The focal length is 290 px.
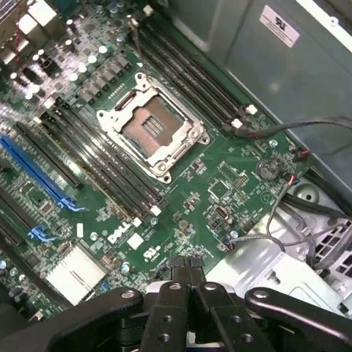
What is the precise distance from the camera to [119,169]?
28.9 cm

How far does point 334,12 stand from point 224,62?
140 mm

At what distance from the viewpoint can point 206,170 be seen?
0.295 m

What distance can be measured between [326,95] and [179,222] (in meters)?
0.169

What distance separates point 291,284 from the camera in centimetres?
21.0

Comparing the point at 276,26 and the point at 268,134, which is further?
the point at 268,134

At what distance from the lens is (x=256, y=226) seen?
29.3cm

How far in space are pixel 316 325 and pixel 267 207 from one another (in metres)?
0.217

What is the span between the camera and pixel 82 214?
0.290 meters

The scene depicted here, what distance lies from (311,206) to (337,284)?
9.3cm

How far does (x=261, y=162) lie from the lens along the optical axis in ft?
0.958

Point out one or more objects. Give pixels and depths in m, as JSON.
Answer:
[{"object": "open socket", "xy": [151, 131], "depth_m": 0.295}]

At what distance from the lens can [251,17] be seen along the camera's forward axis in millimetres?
209

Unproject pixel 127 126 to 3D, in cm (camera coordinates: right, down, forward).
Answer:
(-5.0, -5.0, 29.3)

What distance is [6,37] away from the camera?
27.9 centimetres

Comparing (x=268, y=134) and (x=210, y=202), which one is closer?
(x=268, y=134)

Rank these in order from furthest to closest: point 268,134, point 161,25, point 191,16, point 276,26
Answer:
point 161,25 > point 191,16 > point 268,134 > point 276,26

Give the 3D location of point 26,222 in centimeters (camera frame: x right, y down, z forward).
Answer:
(-14.9, 4.6, 28.5)
